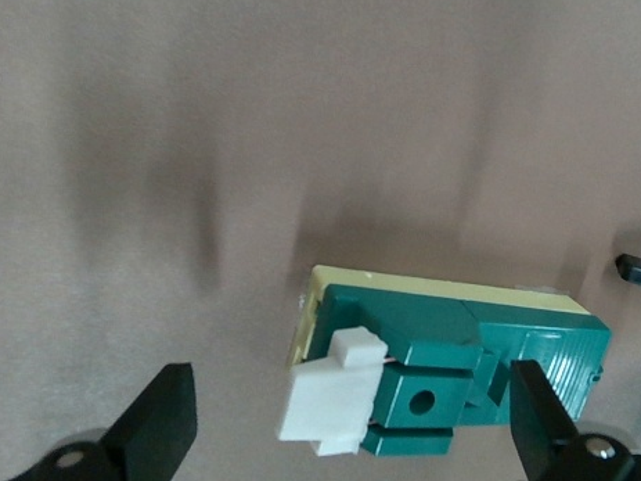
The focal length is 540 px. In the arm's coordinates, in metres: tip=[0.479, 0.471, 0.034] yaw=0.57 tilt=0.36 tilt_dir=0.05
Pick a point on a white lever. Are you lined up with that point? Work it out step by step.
White lever: pixel (337, 388)
Going straight down, the gripper lands at: (352, 370)
Gap right in the picture ≈ -0.008 m
Gap up in the picture ≈ 0.001 m
Picture right, in the arm's axes = (cos(yaw), sin(yaw)) = (cos(0.57), sin(0.57)) = (0.842, 0.540)
Picture up, in the arm's axes = (-sin(yaw), cos(yaw)) = (-0.540, 0.842)
Move = gap right · picture right + gap up · picture up = -0.008 · (0.842, 0.540) + 0.001 · (-0.540, 0.842) = (-0.007, -0.003) m
New position = tip + move = (0.479, 0.471) + (-0.007, -0.003) = (0.472, 0.468) m
Distance to move = √((-0.007)² + (-0.003)²) = 0.008 m
Lined up (within 0.02 m)? 0.008 < 0.02, so yes
